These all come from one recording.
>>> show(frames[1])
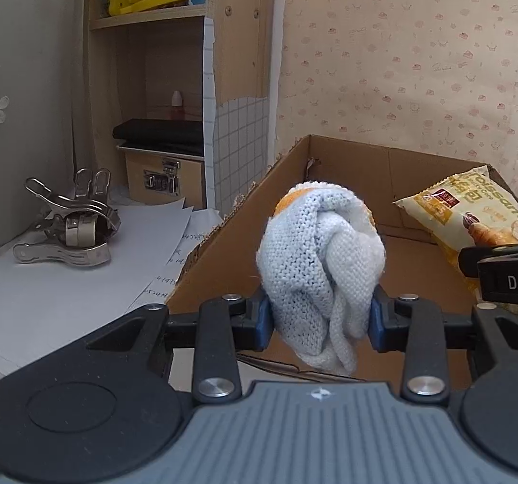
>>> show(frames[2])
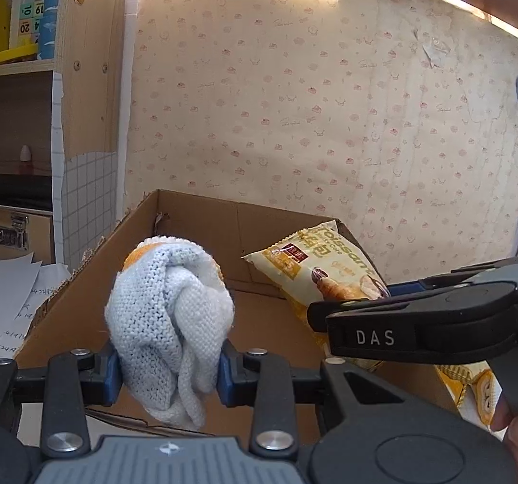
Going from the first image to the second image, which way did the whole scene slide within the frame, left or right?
left

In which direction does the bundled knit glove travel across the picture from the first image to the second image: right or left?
left

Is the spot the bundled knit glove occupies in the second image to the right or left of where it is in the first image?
left

